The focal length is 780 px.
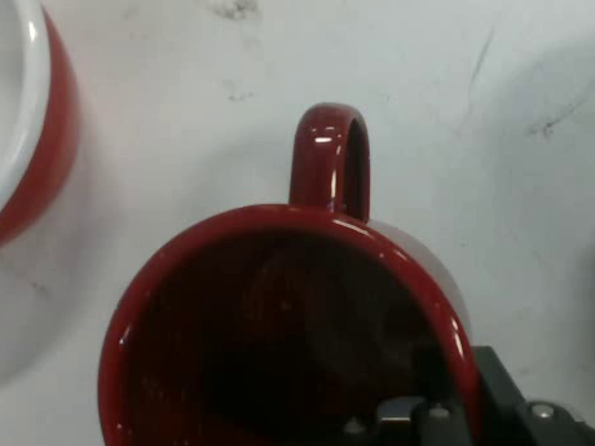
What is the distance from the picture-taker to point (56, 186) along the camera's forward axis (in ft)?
1.041

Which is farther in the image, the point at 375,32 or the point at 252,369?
the point at 375,32

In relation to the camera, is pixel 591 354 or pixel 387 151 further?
pixel 387 151

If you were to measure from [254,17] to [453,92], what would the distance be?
9.0cm

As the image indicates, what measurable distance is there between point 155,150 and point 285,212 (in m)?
0.174

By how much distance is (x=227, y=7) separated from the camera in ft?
1.100

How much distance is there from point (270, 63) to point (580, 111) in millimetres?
124

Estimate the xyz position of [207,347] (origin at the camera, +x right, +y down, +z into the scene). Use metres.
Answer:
(-0.026, 0.035, 0.223)

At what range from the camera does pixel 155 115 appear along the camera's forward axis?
0.337 m

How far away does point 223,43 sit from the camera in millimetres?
334

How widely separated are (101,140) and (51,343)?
8.9 cm

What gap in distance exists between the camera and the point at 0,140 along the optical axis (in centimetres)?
35.4

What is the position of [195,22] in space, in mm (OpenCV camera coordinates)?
(-43, -85, 339)

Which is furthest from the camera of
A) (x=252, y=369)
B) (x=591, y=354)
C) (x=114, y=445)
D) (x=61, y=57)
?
(x=61, y=57)

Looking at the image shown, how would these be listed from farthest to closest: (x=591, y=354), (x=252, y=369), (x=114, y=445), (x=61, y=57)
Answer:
1. (x=61, y=57)
2. (x=591, y=354)
3. (x=252, y=369)
4. (x=114, y=445)

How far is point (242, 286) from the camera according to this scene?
226mm

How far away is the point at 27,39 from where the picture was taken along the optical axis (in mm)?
281

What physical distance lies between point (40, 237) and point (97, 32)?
93 mm

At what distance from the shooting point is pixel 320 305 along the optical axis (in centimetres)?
23.4

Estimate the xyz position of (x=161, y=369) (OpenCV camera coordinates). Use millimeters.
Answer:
(-35, 38, 204)

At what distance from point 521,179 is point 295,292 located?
0.109 metres

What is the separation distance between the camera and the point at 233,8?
0.334 meters

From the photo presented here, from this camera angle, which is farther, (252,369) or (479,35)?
(479,35)
